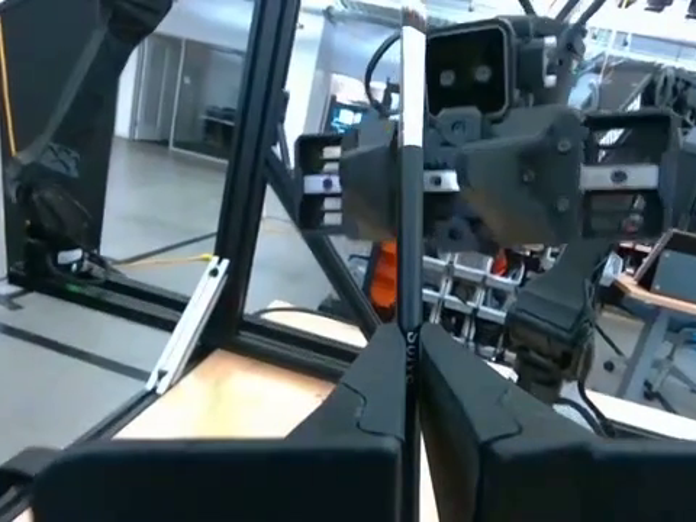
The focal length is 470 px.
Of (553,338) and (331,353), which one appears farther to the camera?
(331,353)

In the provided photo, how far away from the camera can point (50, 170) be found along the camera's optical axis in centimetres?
53.2

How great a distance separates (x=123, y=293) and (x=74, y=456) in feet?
1.962

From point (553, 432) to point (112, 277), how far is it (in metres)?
0.628

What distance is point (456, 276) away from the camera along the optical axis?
2.005 metres

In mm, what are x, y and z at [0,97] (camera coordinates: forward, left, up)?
(2011, 1468, 690)

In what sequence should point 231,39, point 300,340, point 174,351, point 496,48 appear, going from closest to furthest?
point 496,48 < point 174,351 < point 300,340 < point 231,39

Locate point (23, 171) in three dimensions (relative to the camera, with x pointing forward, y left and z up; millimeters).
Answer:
(524, 358, 99)

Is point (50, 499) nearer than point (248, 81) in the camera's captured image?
Yes

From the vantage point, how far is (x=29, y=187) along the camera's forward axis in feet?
1.736

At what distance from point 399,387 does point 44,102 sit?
8.603 feet

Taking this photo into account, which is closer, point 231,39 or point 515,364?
point 515,364

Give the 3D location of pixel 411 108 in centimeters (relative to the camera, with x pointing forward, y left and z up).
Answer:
(11.5, -1.6, 3.8)

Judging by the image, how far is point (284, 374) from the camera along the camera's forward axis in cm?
51.3

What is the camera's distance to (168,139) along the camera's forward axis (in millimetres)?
4878

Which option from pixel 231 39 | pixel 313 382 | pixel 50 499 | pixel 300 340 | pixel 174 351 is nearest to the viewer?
pixel 50 499

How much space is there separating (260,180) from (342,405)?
17.62 inches

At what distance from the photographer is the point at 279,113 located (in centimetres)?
47.5

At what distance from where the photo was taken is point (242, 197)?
0.495 metres

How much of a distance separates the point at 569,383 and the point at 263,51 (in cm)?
45.8

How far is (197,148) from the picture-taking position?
483.8cm

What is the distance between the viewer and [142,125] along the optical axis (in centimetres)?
490.6

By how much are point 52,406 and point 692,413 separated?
3078 mm
